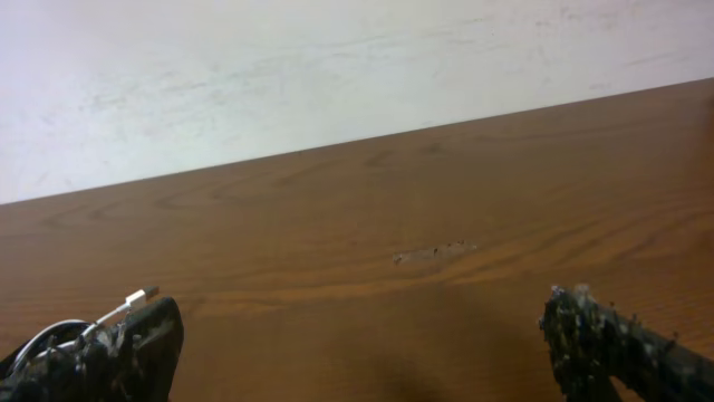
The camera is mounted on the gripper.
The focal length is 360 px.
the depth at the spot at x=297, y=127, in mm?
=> 594 mm.
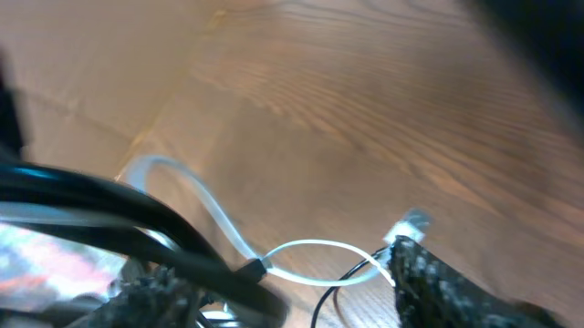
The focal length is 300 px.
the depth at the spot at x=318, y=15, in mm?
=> 565 mm.
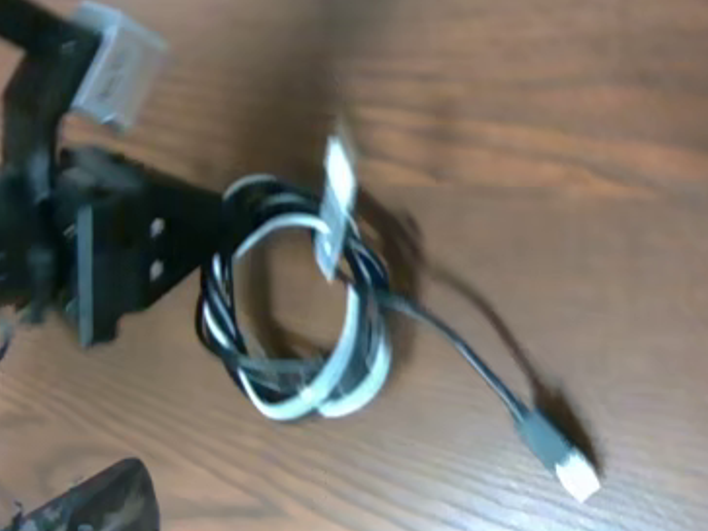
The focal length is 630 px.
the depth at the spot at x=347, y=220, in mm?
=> 325 mm.
